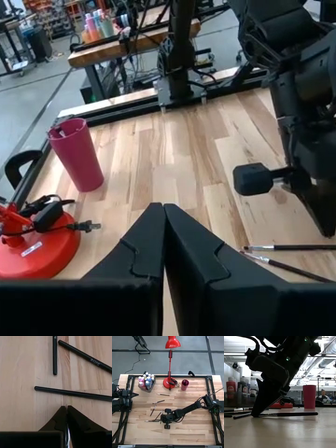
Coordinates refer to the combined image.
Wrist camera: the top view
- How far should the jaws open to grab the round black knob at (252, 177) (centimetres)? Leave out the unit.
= 4.7
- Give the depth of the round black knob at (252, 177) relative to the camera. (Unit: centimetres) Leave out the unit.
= 38.3
